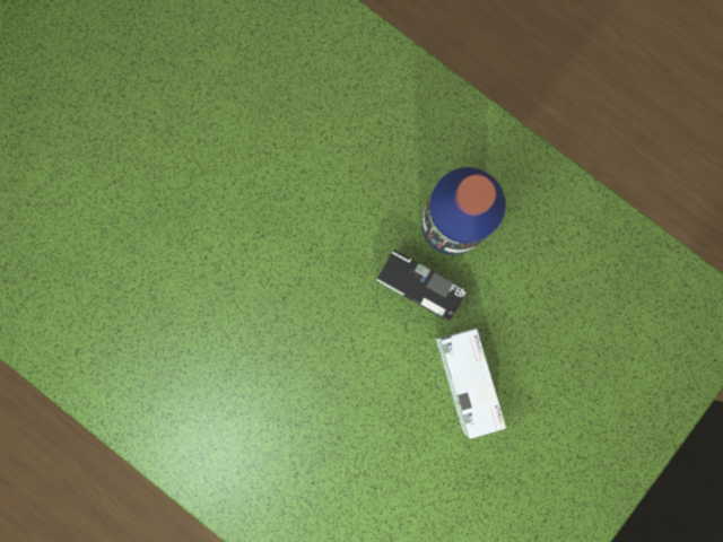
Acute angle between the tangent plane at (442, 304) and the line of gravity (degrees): 90
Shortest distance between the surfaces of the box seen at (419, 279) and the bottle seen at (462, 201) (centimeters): 2.3
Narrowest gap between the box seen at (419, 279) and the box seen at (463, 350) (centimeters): 1.4
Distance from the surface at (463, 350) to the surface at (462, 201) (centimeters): 15.5
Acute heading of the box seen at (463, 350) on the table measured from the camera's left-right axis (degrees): 74
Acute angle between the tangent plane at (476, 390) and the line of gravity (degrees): 90
